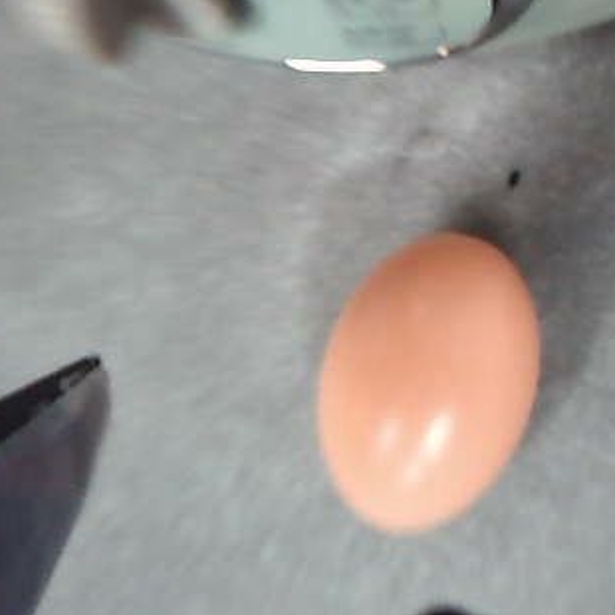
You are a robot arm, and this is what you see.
the egg grasp width: 4.3 cm
the egg long side: 6.0 cm
distance camera to the egg: 16.8 cm
